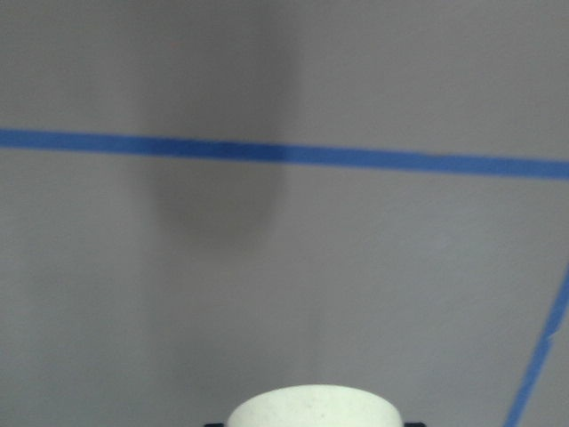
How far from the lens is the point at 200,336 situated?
0.26 metres

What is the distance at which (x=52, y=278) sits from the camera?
24.7 centimetres

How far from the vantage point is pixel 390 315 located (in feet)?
0.84

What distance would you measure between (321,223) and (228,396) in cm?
13.9

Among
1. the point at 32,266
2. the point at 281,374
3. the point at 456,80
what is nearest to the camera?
the point at 456,80

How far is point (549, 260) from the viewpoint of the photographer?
241 millimetres

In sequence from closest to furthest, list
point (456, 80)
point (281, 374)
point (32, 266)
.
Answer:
1. point (456, 80)
2. point (32, 266)
3. point (281, 374)

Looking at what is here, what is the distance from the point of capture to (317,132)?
0.710 feet

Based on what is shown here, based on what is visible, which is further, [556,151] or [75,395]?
[75,395]

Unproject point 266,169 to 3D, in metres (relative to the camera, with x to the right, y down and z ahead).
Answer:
(-0.010, -0.025, 0.223)

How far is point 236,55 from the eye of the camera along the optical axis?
0.20 m

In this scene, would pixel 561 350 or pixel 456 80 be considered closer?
pixel 456 80

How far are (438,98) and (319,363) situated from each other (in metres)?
0.18

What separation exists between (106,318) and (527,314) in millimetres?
261

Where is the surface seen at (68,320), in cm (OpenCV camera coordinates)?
(-13.5, 6.6, 25.8)

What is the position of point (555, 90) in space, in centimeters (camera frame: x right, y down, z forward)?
(13.7, -6.3, 20.9)

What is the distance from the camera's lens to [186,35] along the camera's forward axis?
199 mm

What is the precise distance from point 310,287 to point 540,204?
0.451ft

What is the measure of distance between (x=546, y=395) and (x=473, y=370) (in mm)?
58

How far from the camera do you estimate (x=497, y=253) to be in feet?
0.79

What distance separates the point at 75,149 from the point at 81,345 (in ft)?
0.42

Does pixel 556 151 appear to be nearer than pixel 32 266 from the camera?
Yes

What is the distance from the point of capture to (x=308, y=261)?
0.793ft
